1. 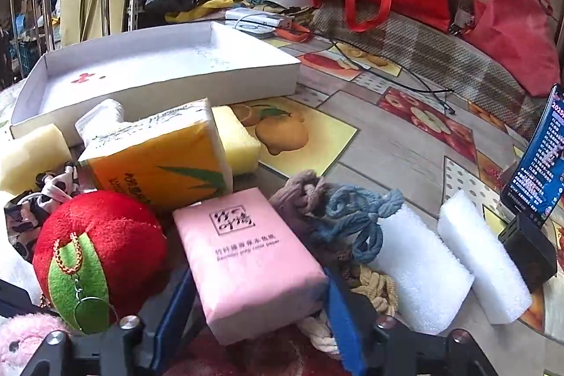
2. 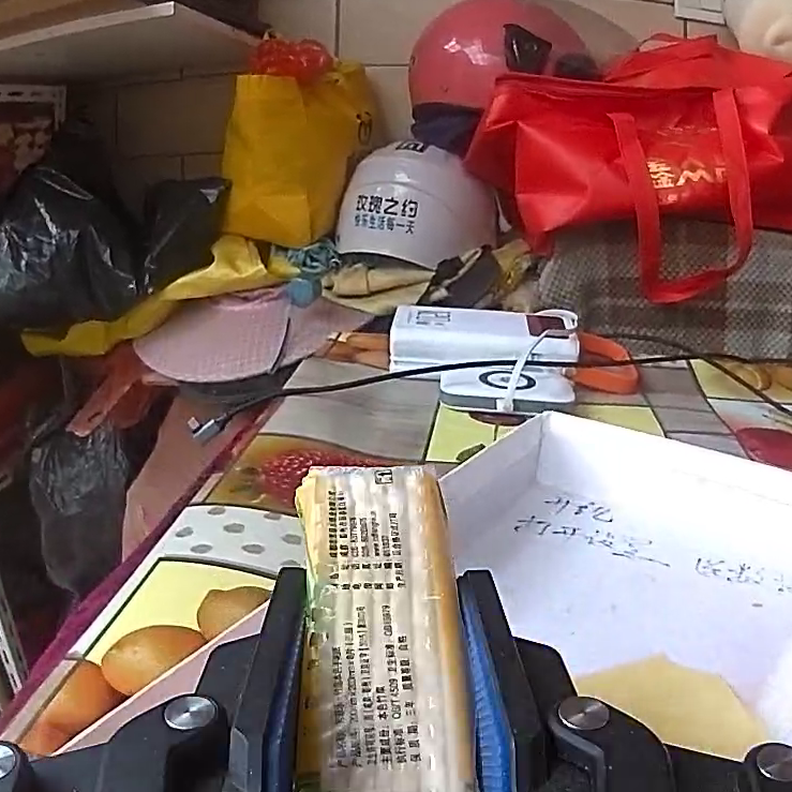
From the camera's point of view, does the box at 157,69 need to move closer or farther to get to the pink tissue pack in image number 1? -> closer
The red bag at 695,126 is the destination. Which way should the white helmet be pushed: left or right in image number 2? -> right
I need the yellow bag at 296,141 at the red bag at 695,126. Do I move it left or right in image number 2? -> right
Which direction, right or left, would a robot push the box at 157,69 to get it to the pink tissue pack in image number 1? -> right
